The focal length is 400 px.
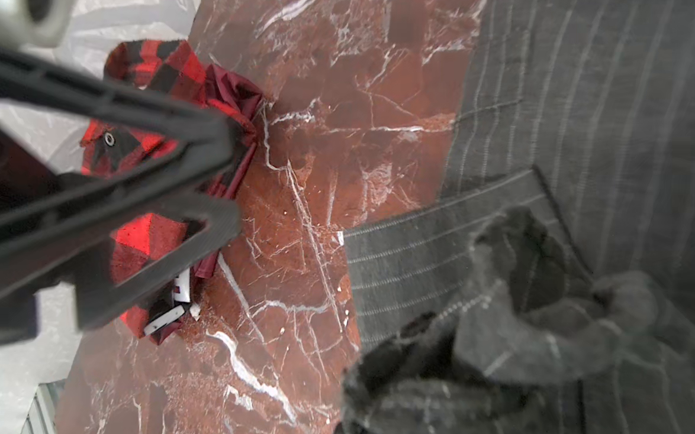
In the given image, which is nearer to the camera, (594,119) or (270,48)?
(594,119)

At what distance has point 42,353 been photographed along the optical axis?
1.891ft

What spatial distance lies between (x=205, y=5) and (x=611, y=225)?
527 millimetres

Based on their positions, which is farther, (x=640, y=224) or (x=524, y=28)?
(x=524, y=28)

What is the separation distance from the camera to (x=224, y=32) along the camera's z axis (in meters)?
0.461

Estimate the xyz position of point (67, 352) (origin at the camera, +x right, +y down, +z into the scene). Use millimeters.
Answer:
(-410, 186, 595)

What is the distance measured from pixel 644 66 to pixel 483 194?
7.4 centimetres

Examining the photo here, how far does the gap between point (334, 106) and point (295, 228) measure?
9.3 centimetres

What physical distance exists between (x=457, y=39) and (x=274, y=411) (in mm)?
259

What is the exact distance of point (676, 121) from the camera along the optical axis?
0.138 m

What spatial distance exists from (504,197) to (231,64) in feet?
1.153

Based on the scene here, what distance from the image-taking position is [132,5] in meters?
0.547

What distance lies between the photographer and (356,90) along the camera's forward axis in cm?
29.6

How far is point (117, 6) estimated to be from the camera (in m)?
0.535

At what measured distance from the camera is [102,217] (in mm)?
99

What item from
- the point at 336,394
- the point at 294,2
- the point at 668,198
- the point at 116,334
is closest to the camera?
the point at 668,198

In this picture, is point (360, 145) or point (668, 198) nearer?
point (668, 198)

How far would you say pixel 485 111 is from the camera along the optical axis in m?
0.197

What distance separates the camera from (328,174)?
295 mm

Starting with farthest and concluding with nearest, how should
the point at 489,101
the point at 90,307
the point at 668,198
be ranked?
the point at 489,101, the point at 90,307, the point at 668,198

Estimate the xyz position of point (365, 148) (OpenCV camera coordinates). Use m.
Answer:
(0.013, -0.045, 0.277)

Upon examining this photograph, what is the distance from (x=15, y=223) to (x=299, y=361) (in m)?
0.208

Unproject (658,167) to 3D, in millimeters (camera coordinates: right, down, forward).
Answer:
(112, -17, 141)
